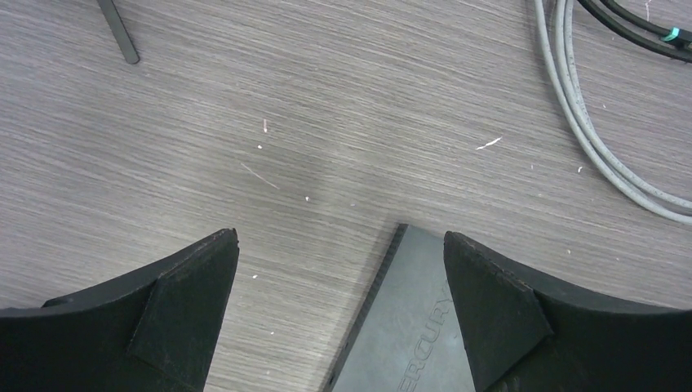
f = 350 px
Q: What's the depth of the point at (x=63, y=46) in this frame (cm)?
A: 27.3
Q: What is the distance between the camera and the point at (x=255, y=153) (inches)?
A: 11.0
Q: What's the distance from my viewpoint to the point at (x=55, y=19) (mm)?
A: 274
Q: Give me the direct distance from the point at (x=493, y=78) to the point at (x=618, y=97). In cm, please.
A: 11.7
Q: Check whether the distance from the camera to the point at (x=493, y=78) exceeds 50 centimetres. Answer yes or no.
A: No.
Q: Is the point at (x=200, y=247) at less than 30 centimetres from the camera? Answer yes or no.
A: Yes.
